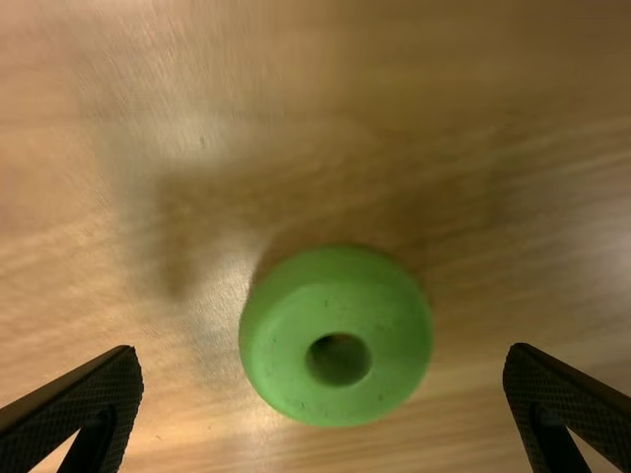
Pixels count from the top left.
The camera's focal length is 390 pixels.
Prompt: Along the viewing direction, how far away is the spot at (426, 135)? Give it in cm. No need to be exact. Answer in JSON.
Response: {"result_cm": 10}

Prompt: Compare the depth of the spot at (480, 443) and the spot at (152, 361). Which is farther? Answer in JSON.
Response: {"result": "spot at (480, 443)"}

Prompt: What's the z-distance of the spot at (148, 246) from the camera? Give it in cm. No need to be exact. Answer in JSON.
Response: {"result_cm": 11}

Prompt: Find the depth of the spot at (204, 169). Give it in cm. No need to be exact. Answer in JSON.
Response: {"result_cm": 10}

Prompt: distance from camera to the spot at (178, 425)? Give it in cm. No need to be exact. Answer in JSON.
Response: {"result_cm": 13}

